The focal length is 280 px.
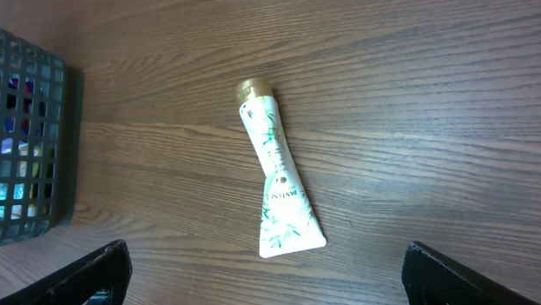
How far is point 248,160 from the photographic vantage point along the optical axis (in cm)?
38.5

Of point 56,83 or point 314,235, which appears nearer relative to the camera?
point 314,235

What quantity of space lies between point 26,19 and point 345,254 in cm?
93.9

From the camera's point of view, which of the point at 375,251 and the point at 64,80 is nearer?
the point at 375,251

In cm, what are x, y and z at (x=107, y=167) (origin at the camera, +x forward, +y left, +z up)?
(51.3, 30.3, -2.8)

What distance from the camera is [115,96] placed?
52.5cm

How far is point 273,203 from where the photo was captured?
31.9 centimetres

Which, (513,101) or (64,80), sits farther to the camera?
(64,80)

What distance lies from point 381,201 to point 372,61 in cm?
16.1

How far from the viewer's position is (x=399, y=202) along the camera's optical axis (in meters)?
0.302

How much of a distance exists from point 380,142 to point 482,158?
9.4 cm

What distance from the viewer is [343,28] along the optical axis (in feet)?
1.143

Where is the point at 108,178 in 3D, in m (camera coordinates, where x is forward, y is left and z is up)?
(0.507, 0.296, -0.048)

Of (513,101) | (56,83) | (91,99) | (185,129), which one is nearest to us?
(513,101)

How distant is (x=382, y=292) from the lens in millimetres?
300

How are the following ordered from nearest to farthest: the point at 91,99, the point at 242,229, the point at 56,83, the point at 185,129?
the point at 242,229 → the point at 185,129 → the point at 56,83 → the point at 91,99

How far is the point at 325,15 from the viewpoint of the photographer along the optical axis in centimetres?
36.0

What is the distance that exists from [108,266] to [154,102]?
44.0cm

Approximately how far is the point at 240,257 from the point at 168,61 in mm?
339

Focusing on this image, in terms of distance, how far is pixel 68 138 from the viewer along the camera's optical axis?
0.538 m

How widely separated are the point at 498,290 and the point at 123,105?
1.847 ft

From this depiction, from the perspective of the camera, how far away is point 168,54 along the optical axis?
1.556 feet

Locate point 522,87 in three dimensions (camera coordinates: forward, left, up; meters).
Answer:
(0.268, -0.238, 0.061)
